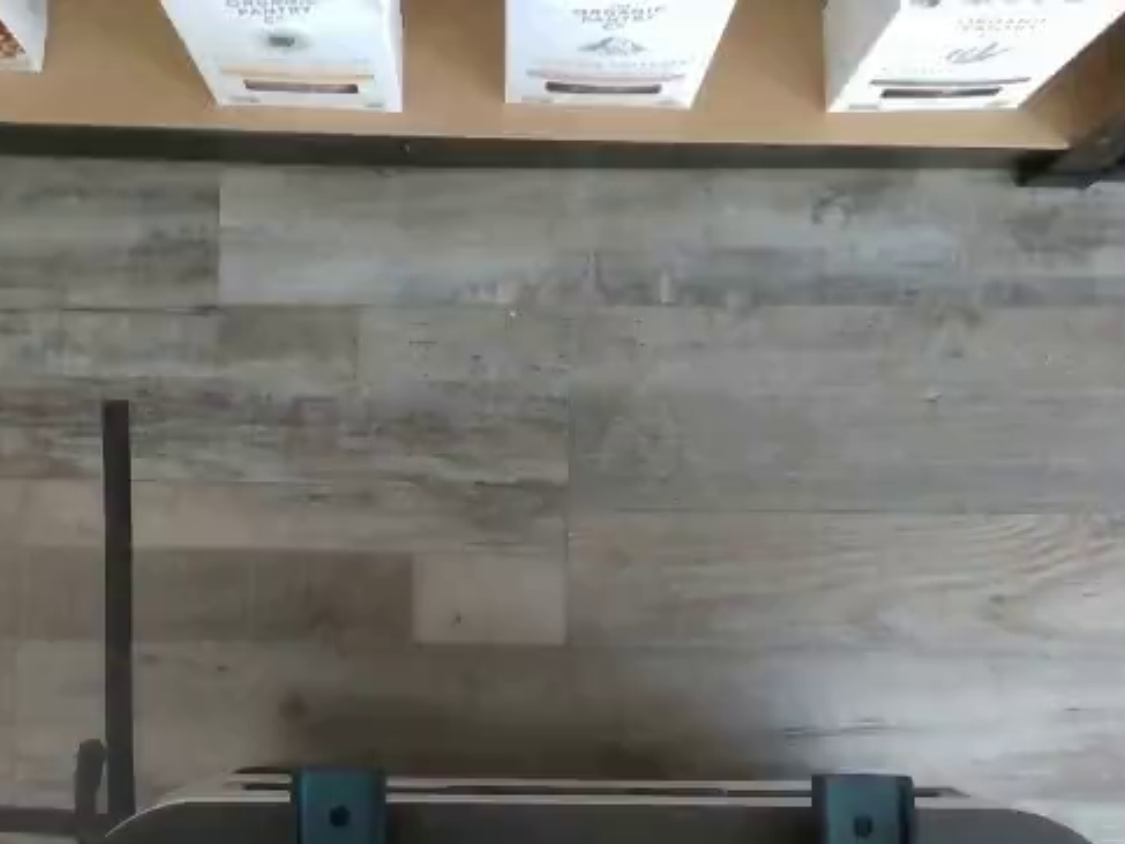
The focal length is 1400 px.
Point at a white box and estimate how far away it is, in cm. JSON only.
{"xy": [265, 52], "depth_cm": 81.7}
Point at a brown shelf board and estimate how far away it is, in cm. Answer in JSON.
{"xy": [118, 68], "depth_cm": 92.1}
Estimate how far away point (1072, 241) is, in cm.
97.5
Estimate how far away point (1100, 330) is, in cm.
97.4
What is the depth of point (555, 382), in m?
0.985
